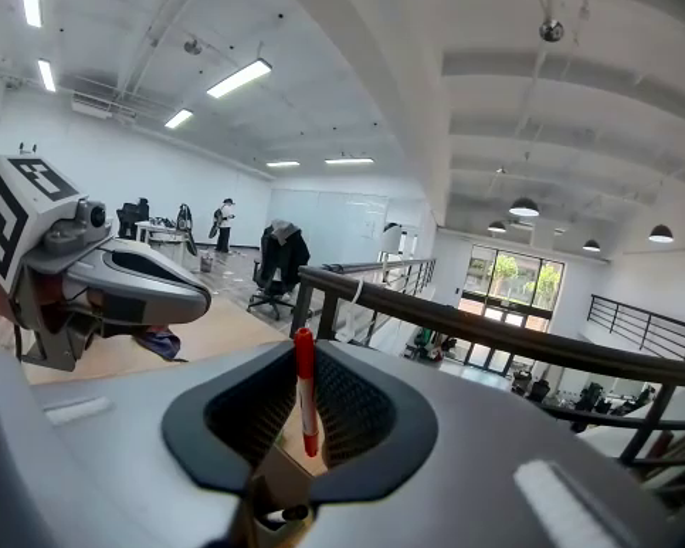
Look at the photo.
[request] Now find how far the surface at [182, 173] is from the surface at [145, 159]. Roughly is fine. Don't use digits.
[reply] ninety-four centimetres
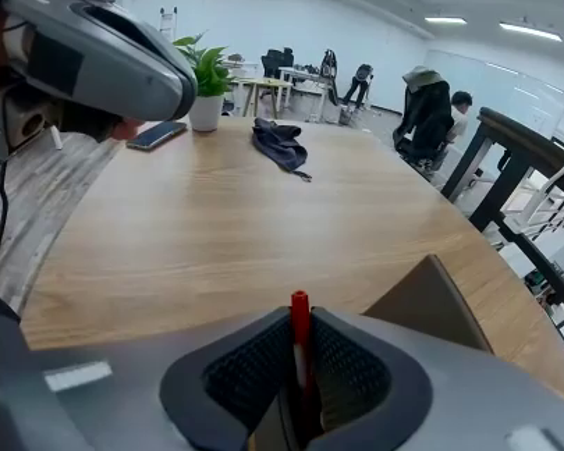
[request] Now find how far the red pen at [300, 313] is from the brown holder at [435, 304]. Roughly is fine. Don't use digits.
[reply] seven centimetres
